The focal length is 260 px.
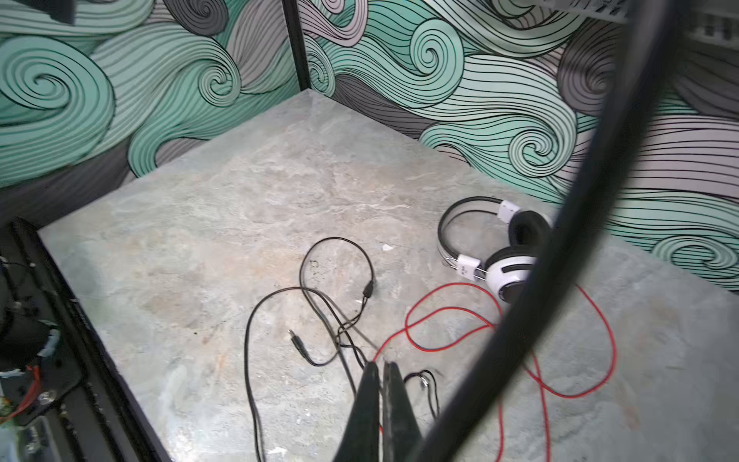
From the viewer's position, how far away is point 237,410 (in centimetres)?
34.6

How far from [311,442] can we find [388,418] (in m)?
0.34

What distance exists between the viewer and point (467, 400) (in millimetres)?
60

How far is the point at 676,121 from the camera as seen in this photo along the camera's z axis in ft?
1.31

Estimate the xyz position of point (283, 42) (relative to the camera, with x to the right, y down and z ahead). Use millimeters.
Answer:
(-286, -515, 771)

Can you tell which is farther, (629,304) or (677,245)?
(677,245)

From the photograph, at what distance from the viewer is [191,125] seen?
683 millimetres

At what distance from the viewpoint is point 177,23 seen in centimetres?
57.0

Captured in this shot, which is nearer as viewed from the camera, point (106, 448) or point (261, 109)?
point (106, 448)

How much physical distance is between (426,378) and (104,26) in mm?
821

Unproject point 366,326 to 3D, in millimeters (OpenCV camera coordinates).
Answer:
(-22, 148, 414)

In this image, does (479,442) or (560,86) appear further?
(560,86)

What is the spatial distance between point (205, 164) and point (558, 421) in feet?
2.68

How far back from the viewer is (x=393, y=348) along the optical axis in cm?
39.5

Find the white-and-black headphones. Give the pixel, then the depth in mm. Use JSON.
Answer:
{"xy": [509, 268], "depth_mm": 385}

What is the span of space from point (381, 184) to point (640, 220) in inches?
20.22

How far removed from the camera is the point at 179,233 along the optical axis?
0.51 metres

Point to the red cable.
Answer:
(455, 283)

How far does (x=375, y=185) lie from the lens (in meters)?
0.60
